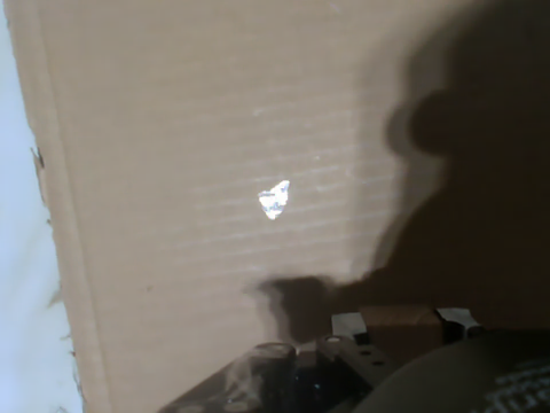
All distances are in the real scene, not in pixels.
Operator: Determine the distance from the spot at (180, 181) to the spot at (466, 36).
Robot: 14.2 centimeters
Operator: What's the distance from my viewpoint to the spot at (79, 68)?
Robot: 24.3 centimeters
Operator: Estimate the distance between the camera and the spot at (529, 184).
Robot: 22.2 centimeters
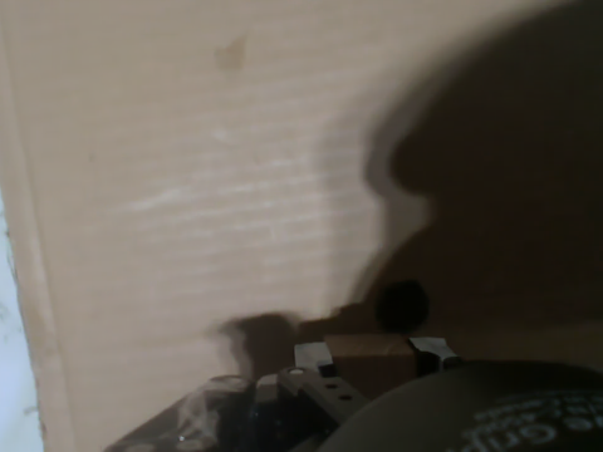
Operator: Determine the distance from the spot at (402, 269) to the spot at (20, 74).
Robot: 17.5 centimeters
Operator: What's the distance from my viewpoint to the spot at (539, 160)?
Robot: 23.0 centimeters
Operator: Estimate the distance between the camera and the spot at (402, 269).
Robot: 23.2 centimeters
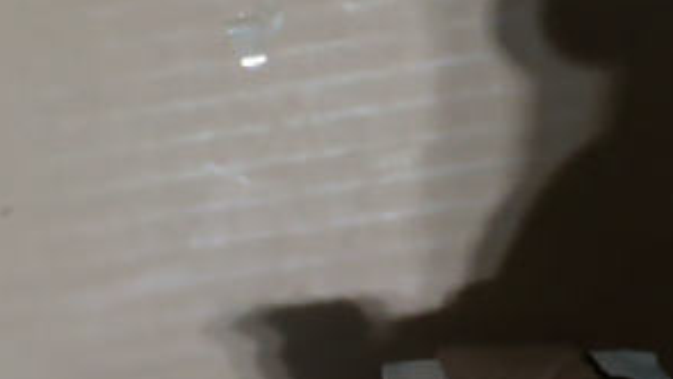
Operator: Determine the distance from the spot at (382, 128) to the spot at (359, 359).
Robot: 5.2 centimeters
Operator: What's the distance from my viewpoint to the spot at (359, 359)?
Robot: 23.4 centimeters
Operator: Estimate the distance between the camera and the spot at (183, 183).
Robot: 23.3 centimeters
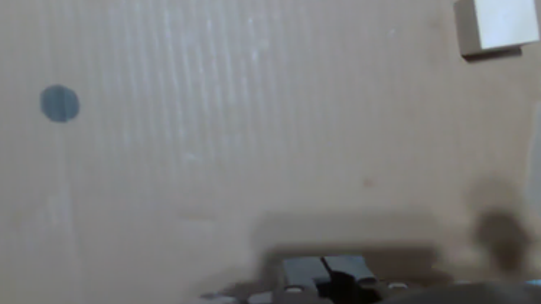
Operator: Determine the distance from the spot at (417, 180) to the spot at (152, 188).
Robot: 14.8 centimeters
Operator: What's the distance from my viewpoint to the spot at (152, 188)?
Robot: 36.4 centimeters
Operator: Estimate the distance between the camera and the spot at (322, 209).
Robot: 36.9 centimeters
